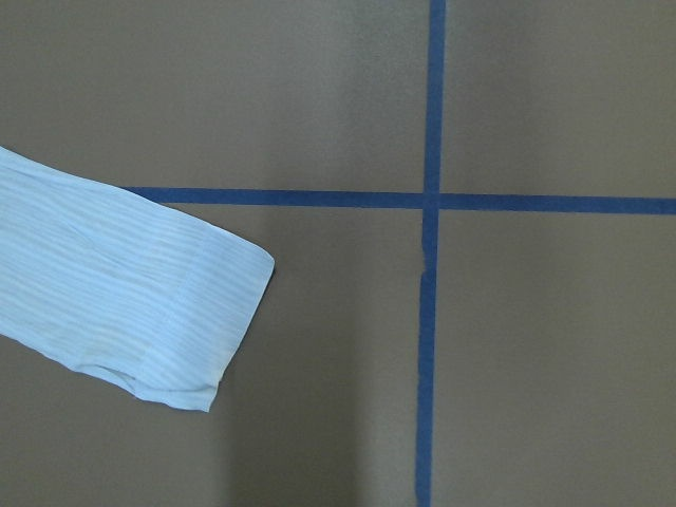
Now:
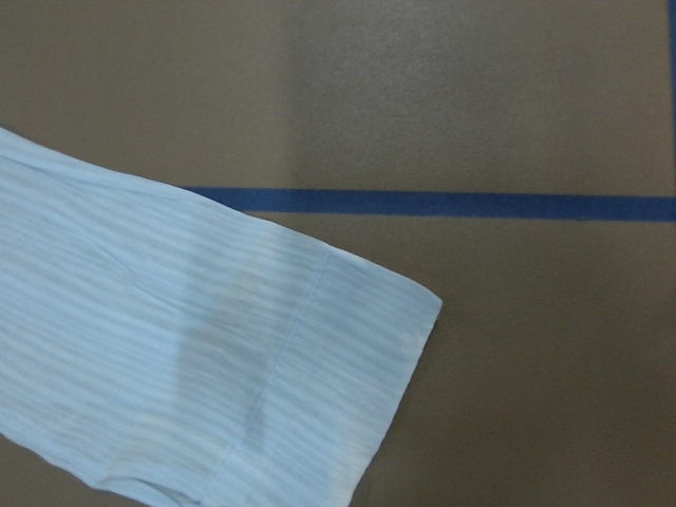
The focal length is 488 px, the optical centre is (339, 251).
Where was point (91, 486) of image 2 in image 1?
[71, 370]
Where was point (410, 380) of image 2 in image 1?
[258, 306]
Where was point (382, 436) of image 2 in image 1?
[241, 339]
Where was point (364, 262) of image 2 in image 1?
[231, 235]
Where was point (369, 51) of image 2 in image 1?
[236, 98]
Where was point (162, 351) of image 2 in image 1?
[110, 289]
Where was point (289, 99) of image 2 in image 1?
[186, 130]
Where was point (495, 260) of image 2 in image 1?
[311, 233]
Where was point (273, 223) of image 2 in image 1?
[176, 210]
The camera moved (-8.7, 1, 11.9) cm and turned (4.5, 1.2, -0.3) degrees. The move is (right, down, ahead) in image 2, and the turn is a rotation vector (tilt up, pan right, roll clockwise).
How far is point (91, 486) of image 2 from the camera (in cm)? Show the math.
Same point in image 1: (71, 370)
Lens distortion: small
With the camera's turn undone = (71, 370) rotated by (-4.5, -1.2, 0.3) degrees = (50, 412)
Parallax in y = 412 - 486 = -74 px
Pixels from centre = 412 - 251 = 161 px
Depth = (focal length * move down - pixels from centre * move ahead) / parallax = (488 * 1 - 161 * 11.9) / (-74) = (488 - 1915.9) / (-74) = -1427.9 / (-74) = 19.3 cm
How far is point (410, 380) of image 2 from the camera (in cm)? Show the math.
Same point in image 1: (258, 306)
Lens distortion: small
With the camera's turn undone = (258, 306) rotated by (-4.5, -1.2, 0.3) degrees = (246, 345)
Parallax in x = 246 - 410 = -164 px
Pixels from centre = 246 - 339 = -93 px
Depth = (focal length * move right - pixels from centre * move ahead) / parallax = (488 * (-8.7) - (-93) * 11.9) / (-164) = (-4245.6 - (-1106.7)) / (-164) = -3138.9 / (-164) = 19.1 cm
